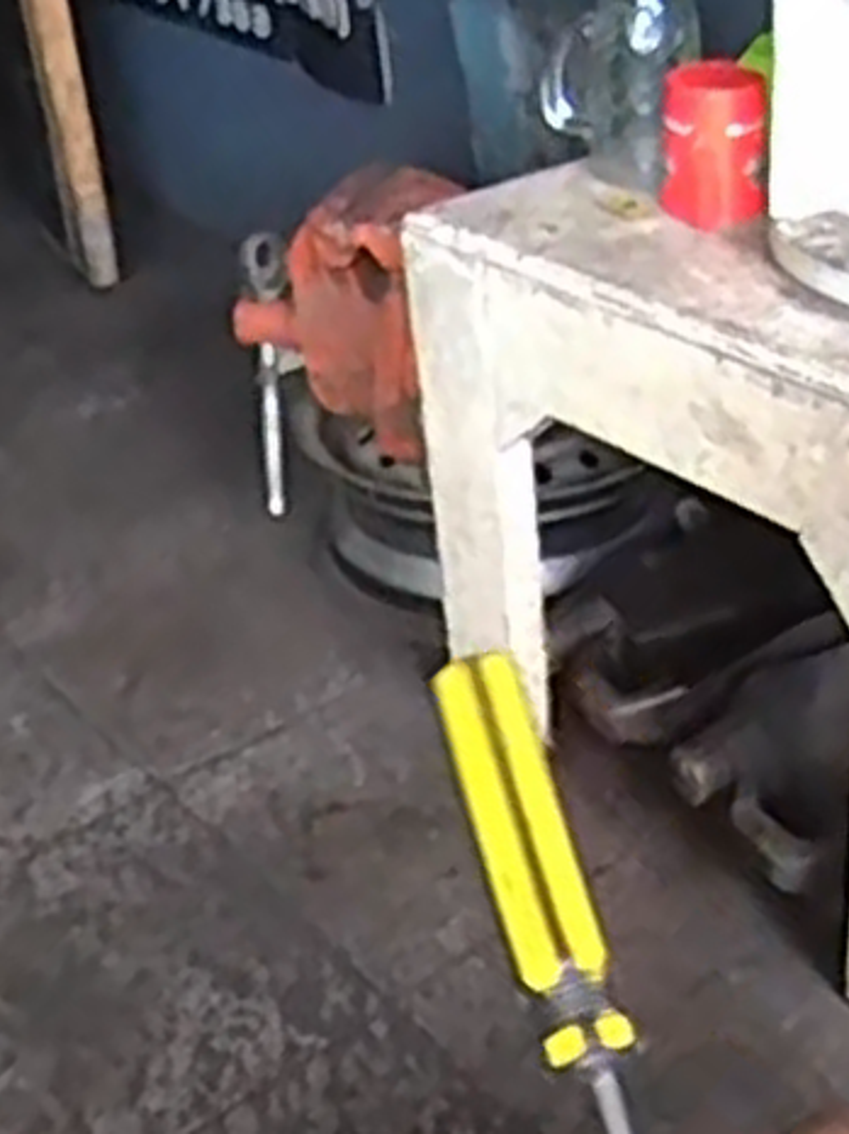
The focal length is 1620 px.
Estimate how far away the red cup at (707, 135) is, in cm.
103.6
